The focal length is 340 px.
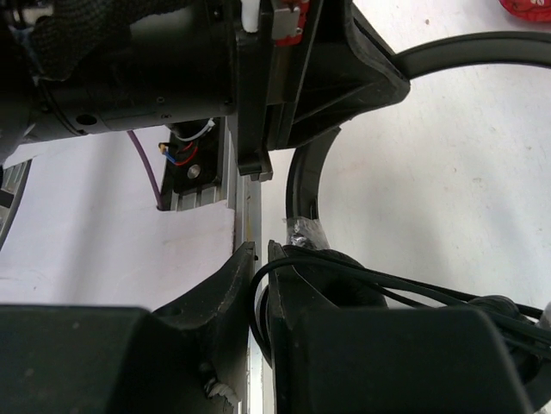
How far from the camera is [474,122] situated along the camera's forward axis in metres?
0.30

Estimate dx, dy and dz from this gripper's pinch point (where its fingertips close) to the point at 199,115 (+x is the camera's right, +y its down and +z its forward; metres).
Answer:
(-0.023, -0.053, -0.021)

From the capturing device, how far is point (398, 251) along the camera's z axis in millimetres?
285

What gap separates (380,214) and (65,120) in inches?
10.05

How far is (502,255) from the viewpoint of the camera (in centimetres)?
24.9

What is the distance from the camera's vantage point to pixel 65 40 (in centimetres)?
9.4

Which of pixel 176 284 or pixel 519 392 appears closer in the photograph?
pixel 519 392

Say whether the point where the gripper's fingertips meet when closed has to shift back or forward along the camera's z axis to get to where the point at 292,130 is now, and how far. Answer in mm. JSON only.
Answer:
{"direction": "forward", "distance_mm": 21}

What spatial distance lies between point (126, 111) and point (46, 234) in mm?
553

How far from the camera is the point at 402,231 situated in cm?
29.0

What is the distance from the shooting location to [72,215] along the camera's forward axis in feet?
1.78

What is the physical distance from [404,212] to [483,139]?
0.09m

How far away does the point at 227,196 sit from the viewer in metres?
0.40

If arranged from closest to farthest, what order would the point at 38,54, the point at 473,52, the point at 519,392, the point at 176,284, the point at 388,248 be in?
the point at 519,392, the point at 38,54, the point at 473,52, the point at 388,248, the point at 176,284

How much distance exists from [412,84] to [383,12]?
12.4 centimetres

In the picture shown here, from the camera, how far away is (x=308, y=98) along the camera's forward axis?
155 millimetres

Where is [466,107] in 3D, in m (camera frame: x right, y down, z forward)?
(0.175, -0.096, 0.307)

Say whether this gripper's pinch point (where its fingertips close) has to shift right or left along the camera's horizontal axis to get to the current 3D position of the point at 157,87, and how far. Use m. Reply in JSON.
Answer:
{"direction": "left", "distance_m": 0.033}

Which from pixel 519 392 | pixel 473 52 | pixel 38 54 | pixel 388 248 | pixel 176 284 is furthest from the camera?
pixel 176 284

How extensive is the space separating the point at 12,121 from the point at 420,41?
382mm

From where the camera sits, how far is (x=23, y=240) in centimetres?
58.3

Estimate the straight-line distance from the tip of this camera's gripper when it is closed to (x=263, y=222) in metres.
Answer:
0.21

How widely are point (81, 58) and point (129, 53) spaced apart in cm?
1.4

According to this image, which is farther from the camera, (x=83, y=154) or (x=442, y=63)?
(x=83, y=154)

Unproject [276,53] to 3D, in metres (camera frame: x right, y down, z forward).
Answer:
(0.000, -0.046, 0.098)

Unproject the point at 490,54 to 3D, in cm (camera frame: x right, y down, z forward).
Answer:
(9.3, -6.8, 14.4)

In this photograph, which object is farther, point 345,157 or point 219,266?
point 345,157
